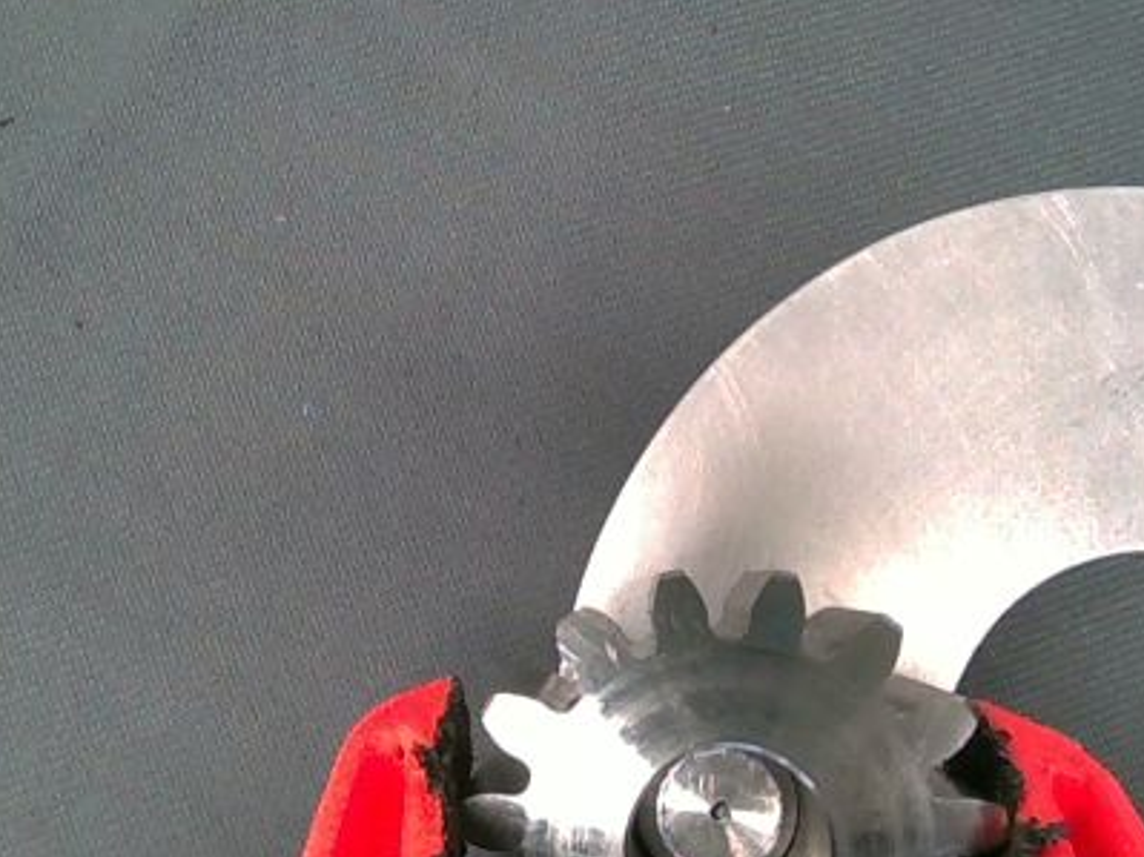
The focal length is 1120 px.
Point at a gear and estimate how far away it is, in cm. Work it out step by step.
Pixel: (738, 821)
Edge pixels: (506, 855), (970, 855)
Size in pixels = 970 - 506 = 464 px
Real size ≈ 3.5 cm
Distance from the camera = focal length * real size / size in pixels = 1120 * 3.5 / 464 = 8.4 cm
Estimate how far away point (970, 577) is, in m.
0.125
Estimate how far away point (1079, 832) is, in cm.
7.9
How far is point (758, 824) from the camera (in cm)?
8.2
